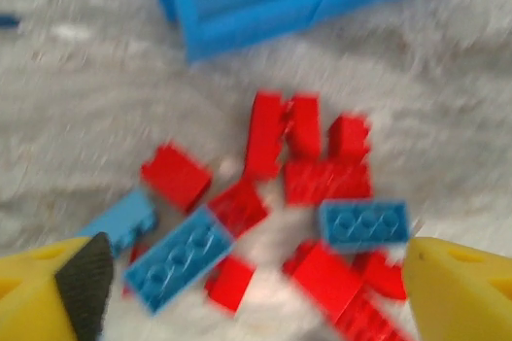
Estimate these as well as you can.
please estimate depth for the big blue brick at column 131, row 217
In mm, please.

about 245 mm

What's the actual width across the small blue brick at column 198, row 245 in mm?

about 32 mm

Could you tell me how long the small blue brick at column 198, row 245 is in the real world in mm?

about 64 mm

